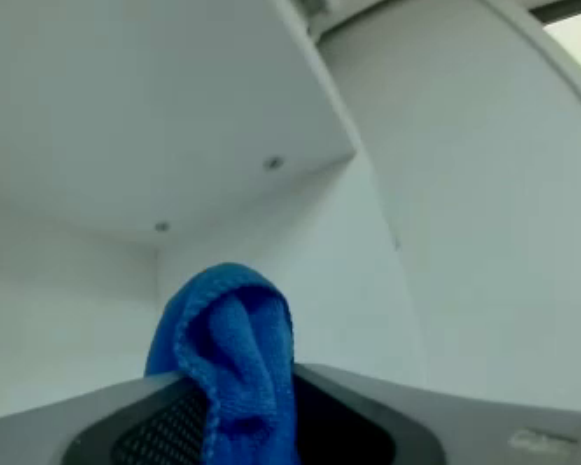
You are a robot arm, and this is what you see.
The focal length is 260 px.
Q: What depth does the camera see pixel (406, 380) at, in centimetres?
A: About 15.3cm
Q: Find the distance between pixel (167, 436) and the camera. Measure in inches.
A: About 2.6in
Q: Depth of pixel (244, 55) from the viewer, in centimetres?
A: About 11.2cm
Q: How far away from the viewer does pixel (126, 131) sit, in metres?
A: About 0.130m
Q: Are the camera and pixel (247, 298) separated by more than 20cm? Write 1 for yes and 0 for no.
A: 0
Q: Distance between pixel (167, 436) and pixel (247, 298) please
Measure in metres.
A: About 0.060m
